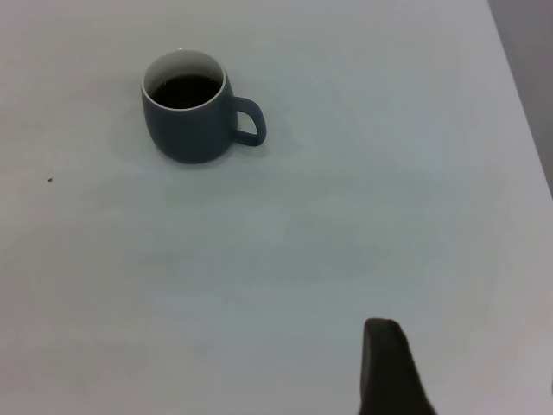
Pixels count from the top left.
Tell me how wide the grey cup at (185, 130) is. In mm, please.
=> About 90 millimetres
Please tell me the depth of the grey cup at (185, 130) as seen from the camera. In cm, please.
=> About 50.8 centimetres
